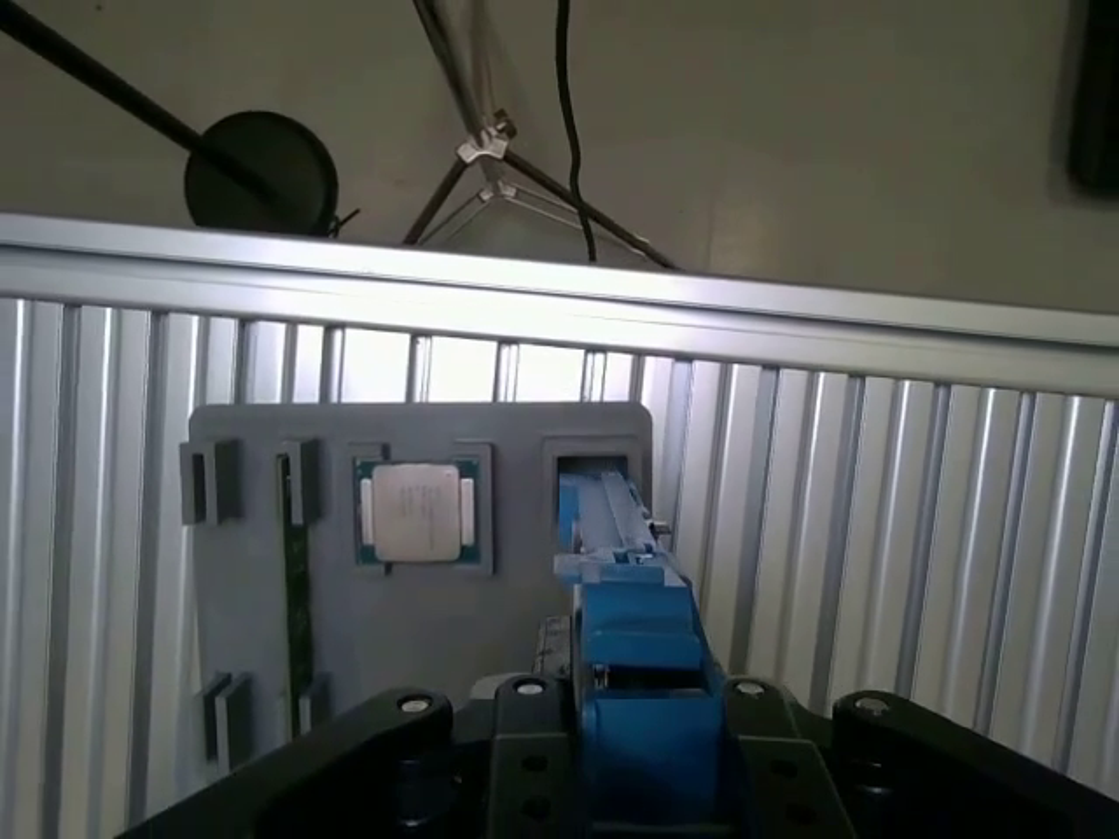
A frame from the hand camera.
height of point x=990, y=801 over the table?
226mm

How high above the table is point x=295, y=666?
16mm

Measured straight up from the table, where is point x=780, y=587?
0mm

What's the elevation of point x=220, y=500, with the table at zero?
23mm

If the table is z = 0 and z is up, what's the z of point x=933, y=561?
0mm

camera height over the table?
313mm

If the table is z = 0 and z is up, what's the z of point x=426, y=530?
19mm

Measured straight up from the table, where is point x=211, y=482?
28mm

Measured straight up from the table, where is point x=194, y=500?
30mm

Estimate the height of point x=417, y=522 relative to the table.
19mm

